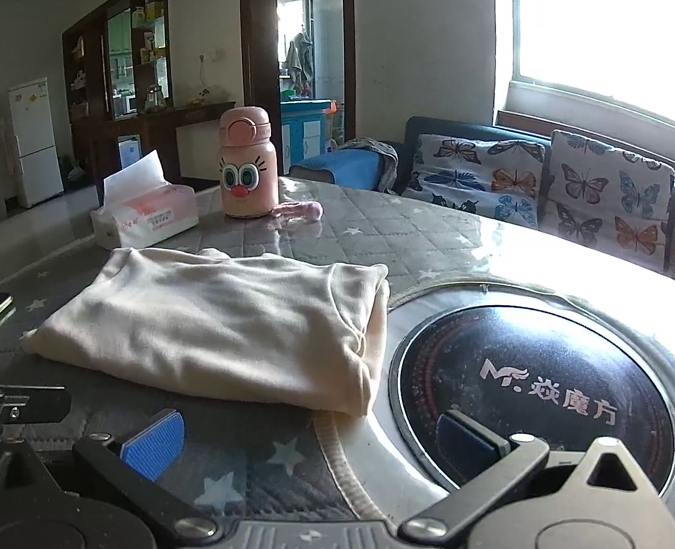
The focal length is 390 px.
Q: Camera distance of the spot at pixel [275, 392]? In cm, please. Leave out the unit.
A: 22
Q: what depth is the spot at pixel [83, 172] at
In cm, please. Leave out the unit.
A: 384
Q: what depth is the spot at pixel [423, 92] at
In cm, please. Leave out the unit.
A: 189
